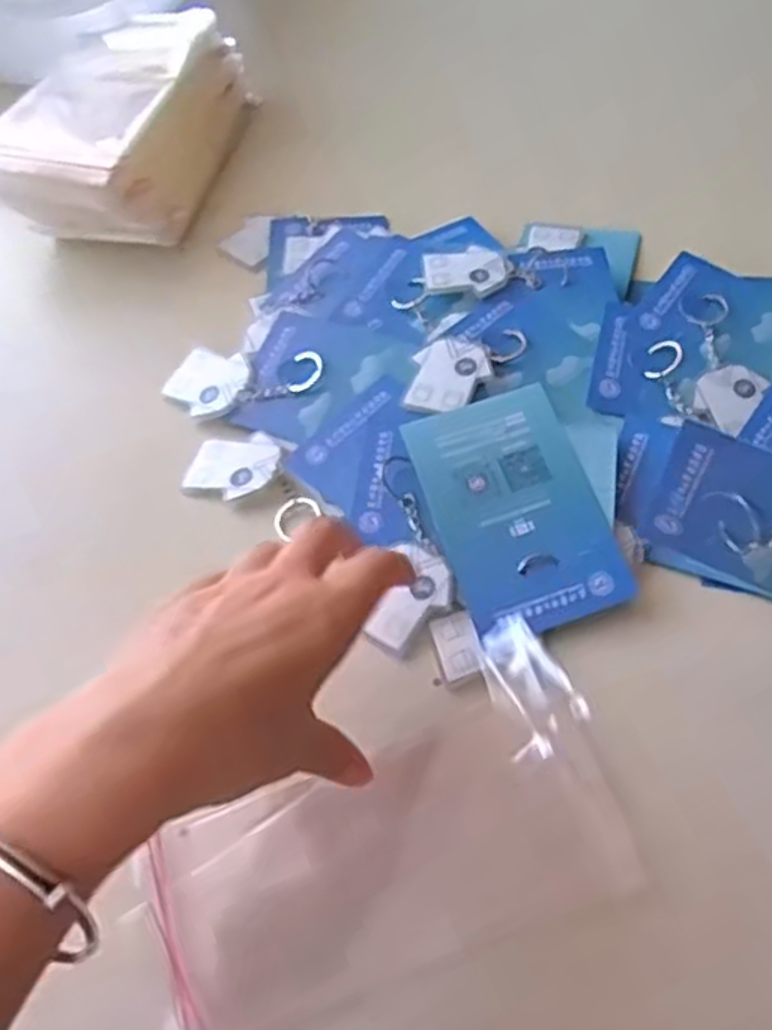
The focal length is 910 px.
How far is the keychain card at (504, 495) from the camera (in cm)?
46.3
